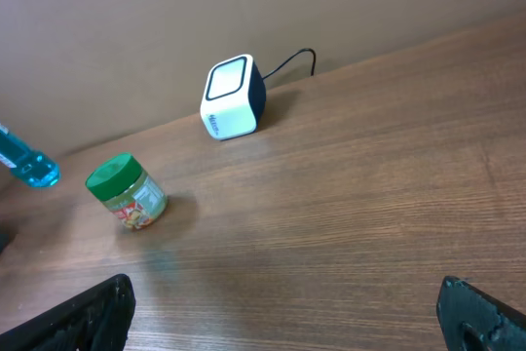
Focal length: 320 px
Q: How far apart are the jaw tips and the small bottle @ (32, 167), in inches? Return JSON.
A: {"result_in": 15.8}
